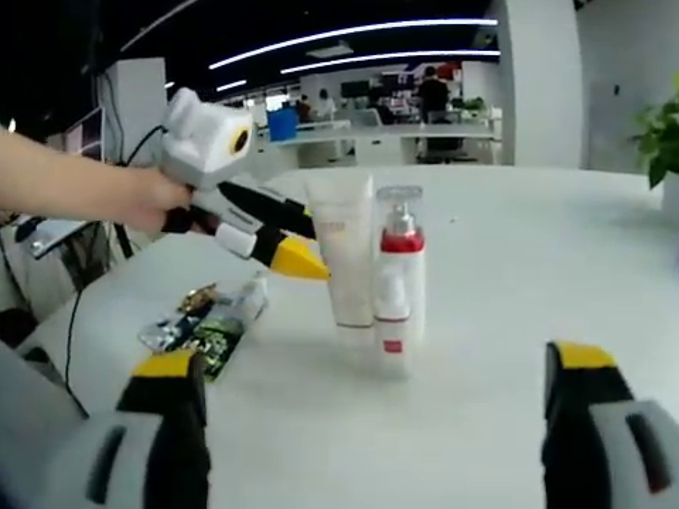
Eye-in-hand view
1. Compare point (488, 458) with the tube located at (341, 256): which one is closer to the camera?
point (488, 458)
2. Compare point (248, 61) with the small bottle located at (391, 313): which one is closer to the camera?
the small bottle located at (391, 313)
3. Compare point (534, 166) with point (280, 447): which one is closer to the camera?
point (280, 447)
